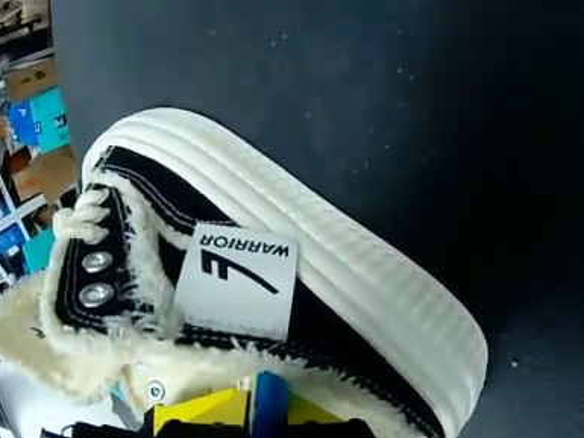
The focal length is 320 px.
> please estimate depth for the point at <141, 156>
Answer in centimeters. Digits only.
13.8
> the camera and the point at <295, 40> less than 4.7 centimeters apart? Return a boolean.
False
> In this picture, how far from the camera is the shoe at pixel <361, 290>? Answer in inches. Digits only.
3.7
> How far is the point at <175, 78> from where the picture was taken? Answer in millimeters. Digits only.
153
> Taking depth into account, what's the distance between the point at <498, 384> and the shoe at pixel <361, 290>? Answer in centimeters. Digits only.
7.4
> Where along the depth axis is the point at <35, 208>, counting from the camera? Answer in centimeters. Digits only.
212.8
